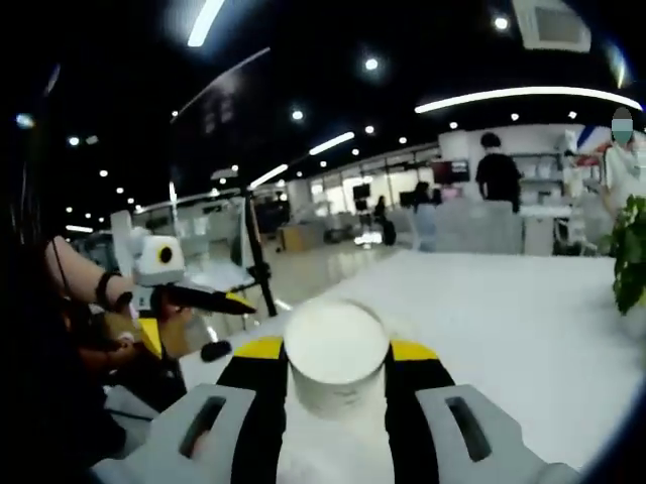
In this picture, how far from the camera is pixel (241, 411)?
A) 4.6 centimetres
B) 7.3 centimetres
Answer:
A
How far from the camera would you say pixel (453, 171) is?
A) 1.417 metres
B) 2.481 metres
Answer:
B
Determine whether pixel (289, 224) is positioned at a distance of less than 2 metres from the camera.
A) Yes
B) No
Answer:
B
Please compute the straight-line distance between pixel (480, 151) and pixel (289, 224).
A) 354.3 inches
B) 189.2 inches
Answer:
B
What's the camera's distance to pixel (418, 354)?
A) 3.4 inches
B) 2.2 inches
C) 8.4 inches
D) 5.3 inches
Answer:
A
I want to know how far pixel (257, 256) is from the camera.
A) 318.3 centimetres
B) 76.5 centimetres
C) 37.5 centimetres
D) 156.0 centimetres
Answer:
B
